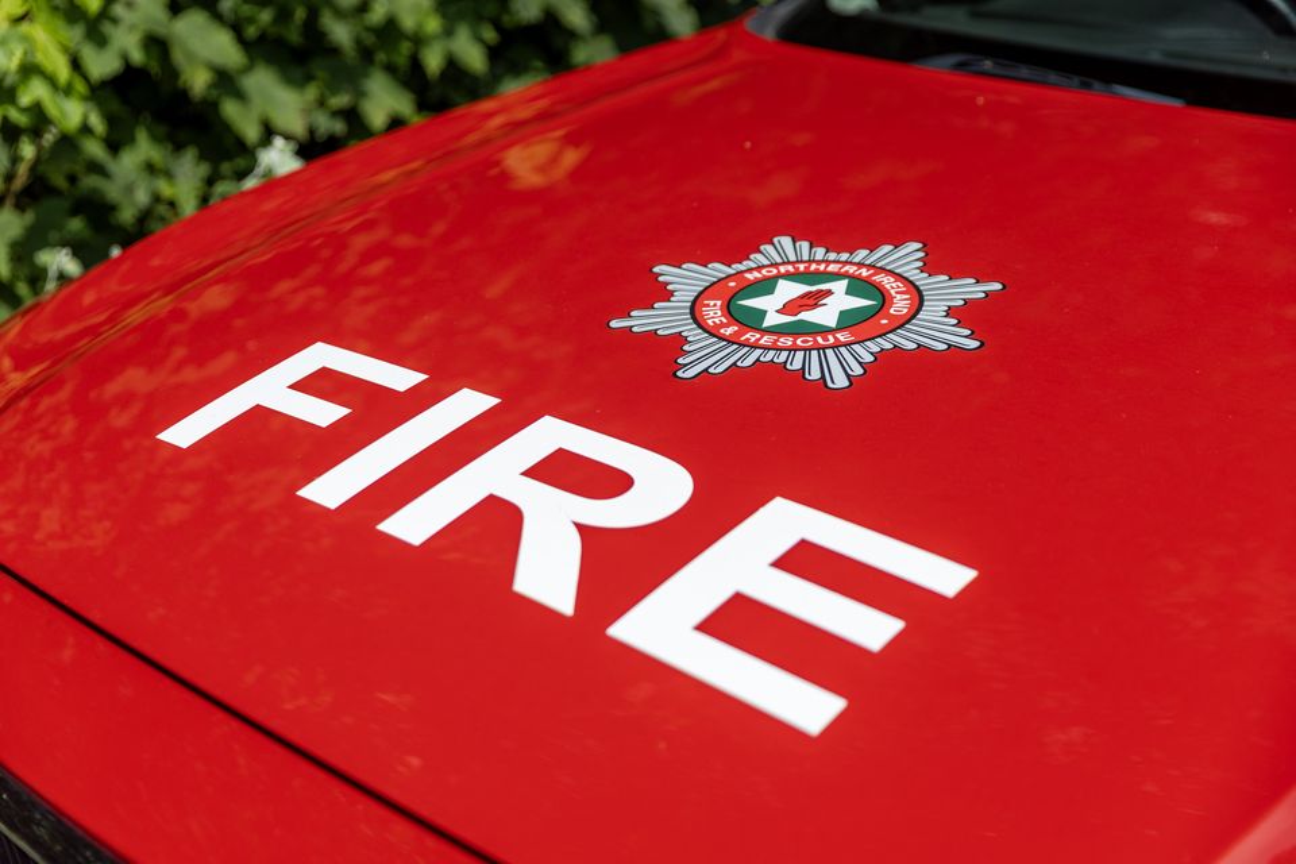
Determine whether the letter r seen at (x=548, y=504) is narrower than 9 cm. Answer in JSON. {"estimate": false}
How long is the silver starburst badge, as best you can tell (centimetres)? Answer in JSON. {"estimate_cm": 27}
